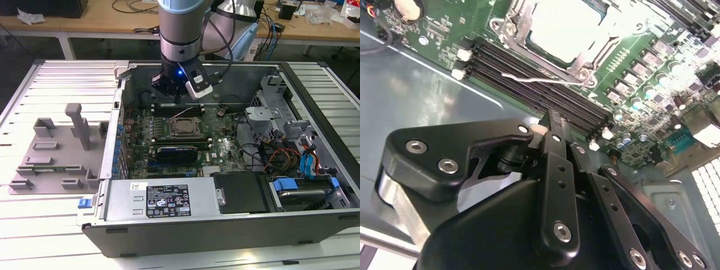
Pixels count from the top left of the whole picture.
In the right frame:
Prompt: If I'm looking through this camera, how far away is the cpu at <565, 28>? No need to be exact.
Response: Estimated at 7 in.

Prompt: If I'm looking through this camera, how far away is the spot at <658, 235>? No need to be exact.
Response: Estimated at 3 in.

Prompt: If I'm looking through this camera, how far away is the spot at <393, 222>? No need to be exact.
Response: Estimated at 3 in.

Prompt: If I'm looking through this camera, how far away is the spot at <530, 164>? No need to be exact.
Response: Estimated at 4 in.

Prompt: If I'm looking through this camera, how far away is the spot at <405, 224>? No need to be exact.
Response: Estimated at 3 in.

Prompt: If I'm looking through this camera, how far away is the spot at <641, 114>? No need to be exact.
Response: Estimated at 8 in.

